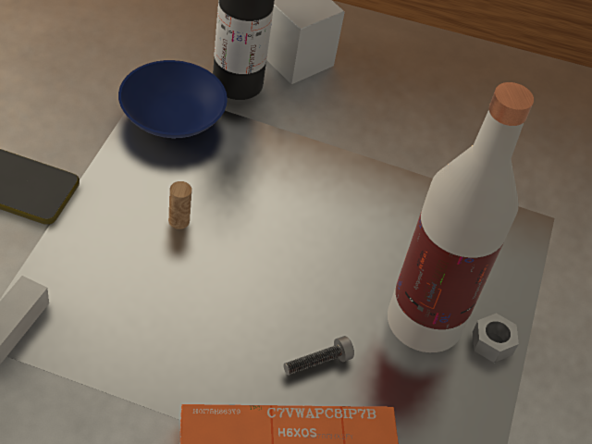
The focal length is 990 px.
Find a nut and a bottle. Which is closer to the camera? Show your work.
Nut: pixel (499, 329), depth ≈ 97.2 cm
Bottle: pixel (461, 230), depth ≈ 81.7 cm
Compare the depths: 81.7 < 97.2
Closer: bottle
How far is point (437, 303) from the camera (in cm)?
89.4
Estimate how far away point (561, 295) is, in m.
1.021
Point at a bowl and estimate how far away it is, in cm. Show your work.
Location: (172, 98)
Edge pixels: (118, 98), (227, 98)
Span in the image = 227 - 118 = 109 px
Real span ≈ 11.8 cm
Distance = focal length × real span / span in the image = 990 × 11.8 / 109 = 107.2 cm
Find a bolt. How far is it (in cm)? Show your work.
Location: (322, 356)
Edge pixels: (284, 368), (352, 346)
Span in the image = √((352 - 284)² + (368 - 346)²) = 71 px
Real span ≈ 6.8 cm
Distance = focal length × real span / span in the image = 990 × 6.8 / 71 = 94.8 cm
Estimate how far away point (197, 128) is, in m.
1.098
